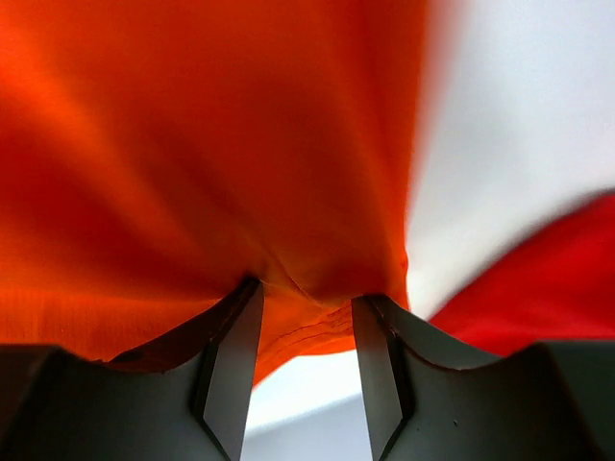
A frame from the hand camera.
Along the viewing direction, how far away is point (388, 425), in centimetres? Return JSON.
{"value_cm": 7.2}
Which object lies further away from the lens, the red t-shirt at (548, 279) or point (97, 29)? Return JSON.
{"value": "red t-shirt at (548, 279)"}
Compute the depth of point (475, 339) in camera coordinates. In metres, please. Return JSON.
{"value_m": 0.206}
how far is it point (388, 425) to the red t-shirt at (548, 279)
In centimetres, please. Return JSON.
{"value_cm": 13.5}
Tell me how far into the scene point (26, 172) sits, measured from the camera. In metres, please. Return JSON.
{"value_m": 0.097}
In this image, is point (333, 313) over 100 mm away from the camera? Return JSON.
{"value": true}
